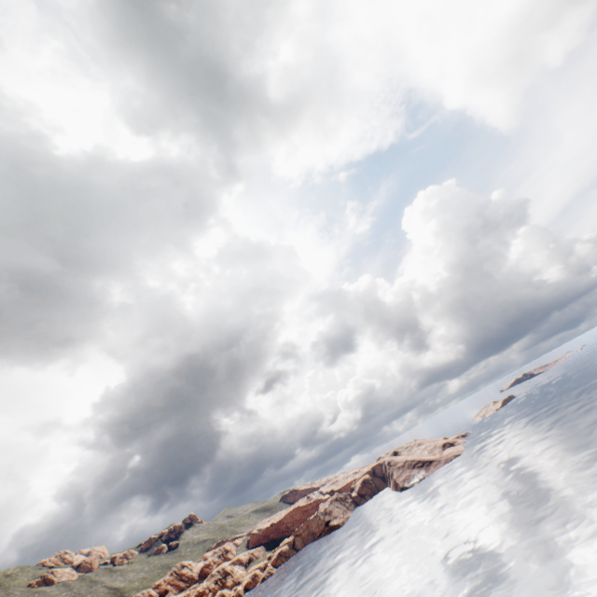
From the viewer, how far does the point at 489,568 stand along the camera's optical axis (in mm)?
41062

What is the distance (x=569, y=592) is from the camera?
30359 millimetres

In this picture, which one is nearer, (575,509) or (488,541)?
(575,509)

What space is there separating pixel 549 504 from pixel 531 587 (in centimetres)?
1969

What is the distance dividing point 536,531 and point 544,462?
93.9 feet

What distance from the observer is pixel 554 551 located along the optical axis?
37094 millimetres

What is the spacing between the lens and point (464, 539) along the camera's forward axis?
171ft

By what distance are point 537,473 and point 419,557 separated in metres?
29.8

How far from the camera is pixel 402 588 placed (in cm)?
4844

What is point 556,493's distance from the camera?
49656mm

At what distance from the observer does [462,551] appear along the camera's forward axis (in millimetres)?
48812

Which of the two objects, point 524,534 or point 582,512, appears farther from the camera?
point 524,534

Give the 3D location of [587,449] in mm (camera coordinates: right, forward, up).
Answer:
(57034, 58969, -29761)

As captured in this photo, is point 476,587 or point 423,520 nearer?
point 476,587

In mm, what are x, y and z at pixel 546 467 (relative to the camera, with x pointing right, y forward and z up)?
(50844, 61281, -34758)

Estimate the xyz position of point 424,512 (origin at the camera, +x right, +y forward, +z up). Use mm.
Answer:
(32234, 76125, -54596)

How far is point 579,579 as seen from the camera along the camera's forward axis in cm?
3119

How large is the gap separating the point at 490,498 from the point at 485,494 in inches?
145

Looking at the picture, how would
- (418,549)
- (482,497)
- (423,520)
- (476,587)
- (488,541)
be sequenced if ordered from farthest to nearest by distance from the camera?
1. (423,520)
2. (482,497)
3. (418,549)
4. (488,541)
5. (476,587)

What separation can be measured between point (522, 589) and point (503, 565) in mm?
6439

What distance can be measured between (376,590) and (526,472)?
3995cm

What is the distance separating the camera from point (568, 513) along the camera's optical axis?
1687 inches

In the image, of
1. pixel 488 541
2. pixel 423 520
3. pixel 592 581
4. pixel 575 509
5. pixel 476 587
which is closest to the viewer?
pixel 592 581
